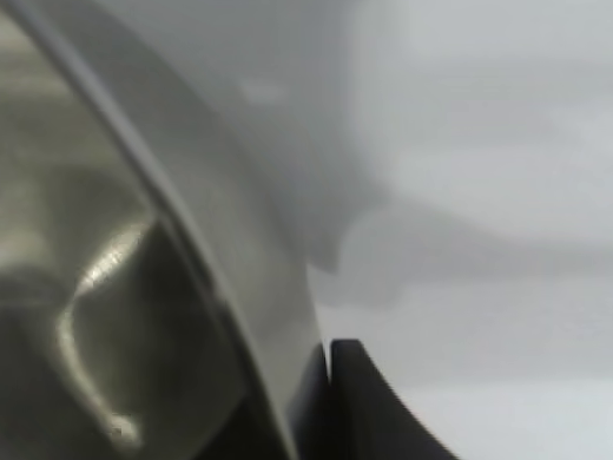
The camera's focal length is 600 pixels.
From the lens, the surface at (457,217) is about 14 cm away.
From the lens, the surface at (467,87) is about 13 cm away.
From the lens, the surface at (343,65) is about 14 cm away.
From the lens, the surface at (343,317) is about 15 cm away.
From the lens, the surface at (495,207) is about 14 cm away.
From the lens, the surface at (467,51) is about 13 cm away.
